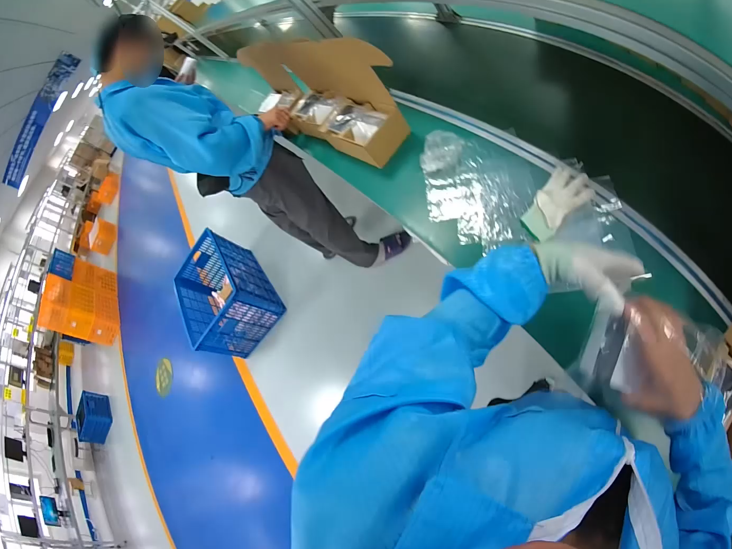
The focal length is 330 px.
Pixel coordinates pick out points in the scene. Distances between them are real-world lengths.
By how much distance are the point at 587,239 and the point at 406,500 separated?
60.7 centimetres

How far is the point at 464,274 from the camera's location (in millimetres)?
374

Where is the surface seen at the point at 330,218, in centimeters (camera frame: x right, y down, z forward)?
(-15.3, -24.7, 142.4)

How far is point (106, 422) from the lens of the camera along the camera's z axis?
3.759m

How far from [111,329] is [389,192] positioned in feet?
17.895

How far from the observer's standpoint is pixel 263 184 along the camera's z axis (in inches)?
43.28

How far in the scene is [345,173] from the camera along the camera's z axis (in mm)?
968

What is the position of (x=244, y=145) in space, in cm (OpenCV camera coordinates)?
(-36.6, -39.8, 89.5)

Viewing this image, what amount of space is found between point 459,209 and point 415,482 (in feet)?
2.067

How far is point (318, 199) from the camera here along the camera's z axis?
52.18 inches

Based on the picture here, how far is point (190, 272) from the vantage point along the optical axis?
227.7 centimetres

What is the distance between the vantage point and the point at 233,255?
2.101 meters

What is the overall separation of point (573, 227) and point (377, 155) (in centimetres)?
51.5

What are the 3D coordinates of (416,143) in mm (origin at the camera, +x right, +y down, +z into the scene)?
(143, -351, 822)

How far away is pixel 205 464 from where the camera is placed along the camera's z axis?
211.6 cm

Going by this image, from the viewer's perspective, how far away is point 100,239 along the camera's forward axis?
5.985 m
